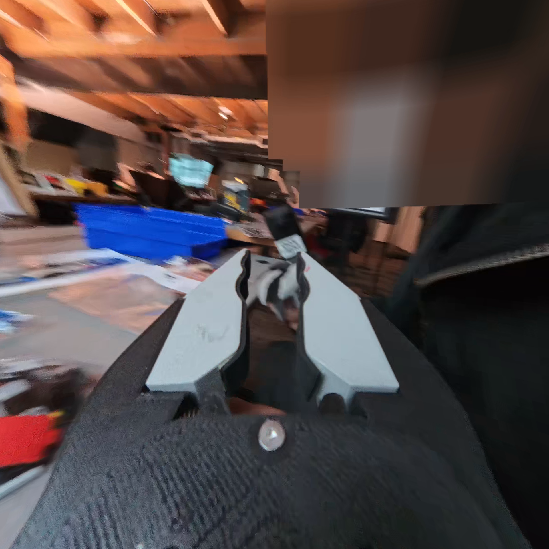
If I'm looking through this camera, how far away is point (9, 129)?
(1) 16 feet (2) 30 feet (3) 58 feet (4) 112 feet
1
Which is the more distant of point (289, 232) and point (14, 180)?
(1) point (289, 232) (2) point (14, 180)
2
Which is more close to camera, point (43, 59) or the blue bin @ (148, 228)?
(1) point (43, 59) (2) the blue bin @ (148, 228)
2
